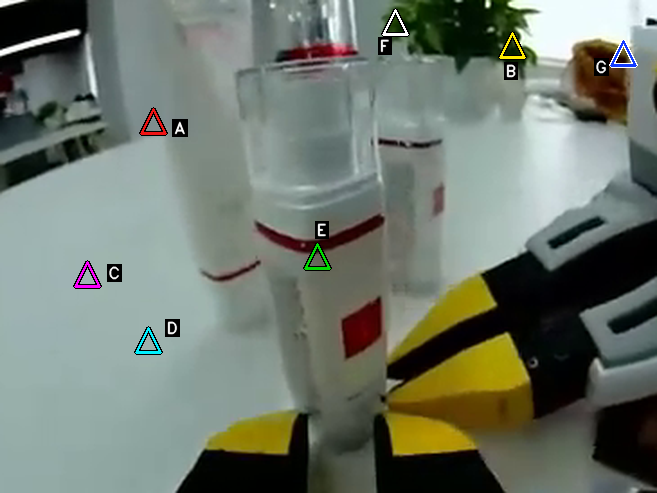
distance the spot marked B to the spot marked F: 288 millimeters
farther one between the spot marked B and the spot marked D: The spot marked B
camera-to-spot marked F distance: 803 millimeters
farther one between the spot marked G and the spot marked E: The spot marked G
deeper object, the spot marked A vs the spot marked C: The spot marked A
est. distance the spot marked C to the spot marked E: 248 millimeters
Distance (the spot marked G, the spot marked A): 2644 millimeters
